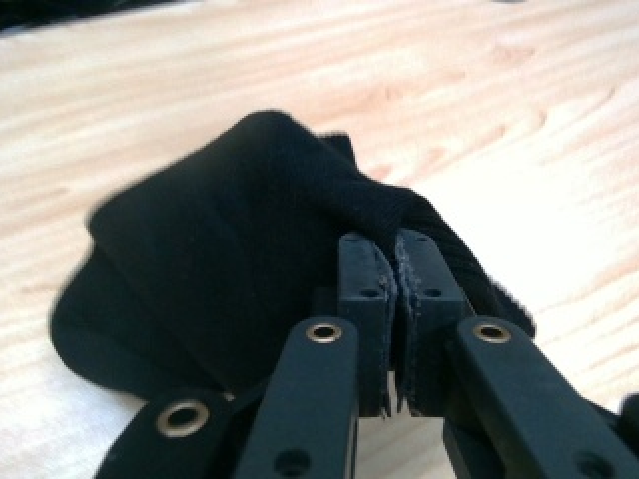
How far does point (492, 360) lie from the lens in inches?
2.56

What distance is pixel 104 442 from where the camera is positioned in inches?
6.45

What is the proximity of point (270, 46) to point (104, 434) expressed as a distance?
0.27 m

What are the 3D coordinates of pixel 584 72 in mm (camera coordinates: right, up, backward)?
(191, 120, -301)

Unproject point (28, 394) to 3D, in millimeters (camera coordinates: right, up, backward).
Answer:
(-114, -61, -175)

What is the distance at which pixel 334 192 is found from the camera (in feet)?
0.44

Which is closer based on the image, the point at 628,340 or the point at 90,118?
the point at 628,340

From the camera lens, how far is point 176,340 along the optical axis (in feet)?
0.55

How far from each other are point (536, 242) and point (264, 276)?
5.74 inches

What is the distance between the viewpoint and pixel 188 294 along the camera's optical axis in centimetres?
15.6

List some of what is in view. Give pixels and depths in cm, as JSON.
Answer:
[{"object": "black cloth", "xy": [216, 270], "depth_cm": 15.3}]

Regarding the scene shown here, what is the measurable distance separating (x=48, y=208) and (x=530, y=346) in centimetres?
24.0

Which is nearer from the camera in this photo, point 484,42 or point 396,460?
point 396,460

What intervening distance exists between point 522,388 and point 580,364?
14.7cm

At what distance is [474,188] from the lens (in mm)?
236

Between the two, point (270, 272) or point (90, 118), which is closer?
point (270, 272)

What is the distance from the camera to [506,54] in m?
0.31

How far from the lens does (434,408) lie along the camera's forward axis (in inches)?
3.25
